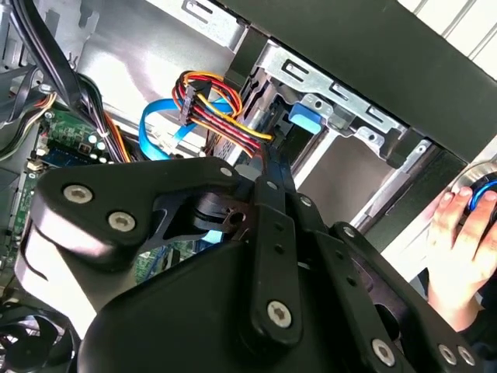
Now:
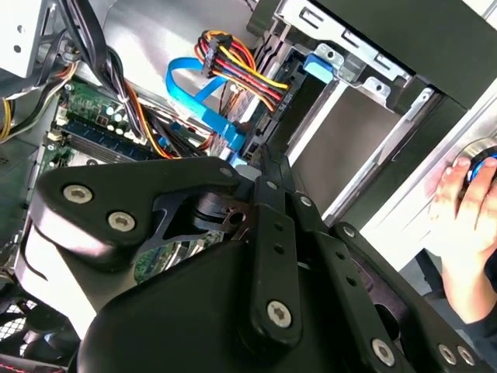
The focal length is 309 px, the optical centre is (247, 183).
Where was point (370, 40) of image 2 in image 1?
[360, 93]
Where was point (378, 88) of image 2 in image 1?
[371, 137]
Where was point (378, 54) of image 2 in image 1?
[370, 107]
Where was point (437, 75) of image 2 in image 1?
[436, 128]
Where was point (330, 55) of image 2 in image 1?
[318, 105]
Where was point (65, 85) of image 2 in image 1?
[45, 114]
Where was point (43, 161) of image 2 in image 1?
[25, 188]
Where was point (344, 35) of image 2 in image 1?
[332, 87]
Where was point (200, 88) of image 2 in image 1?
hidden
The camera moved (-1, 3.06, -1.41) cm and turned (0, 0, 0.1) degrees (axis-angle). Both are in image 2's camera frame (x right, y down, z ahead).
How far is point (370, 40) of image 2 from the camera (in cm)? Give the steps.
Same point in image 1: (360, 93)
Lens distortion: small
Without the rotation = (360, 93) rotated by (0, 0, -0.1) degrees = (360, 93)
Parallax in y = 93 − 40 = 53 px
Pixels from centre = 93 − 183 = -90 px
Depth = (focal length × move down − pixels from centre × move ahead) ÷ parallax = (309 × 3.06 − (-90) × (-1.41)) ÷ 53 = (945.54 − 126.9) ÷ 53 = 818.64 ÷ 53 = 15.4 cm
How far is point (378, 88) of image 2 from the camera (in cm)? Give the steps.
Same point in image 1: (371, 137)
Lens distortion: small
Without the rotation = (371, 137) rotated by (0, 0, -0.1) degrees = (371, 137)
Parallax in y = 137 − 88 = 49 px
Pixels from centre = 137 − 183 = -46 px
Depth = (focal length × move down − pixels from centre × move ahead) ÷ parallax = (309 × 3.06 − (-46) × (-1.41)) ÷ 49 = (945.54 − 64.86) ÷ 49 = 880.68 ÷ 49 = 18.0 cm
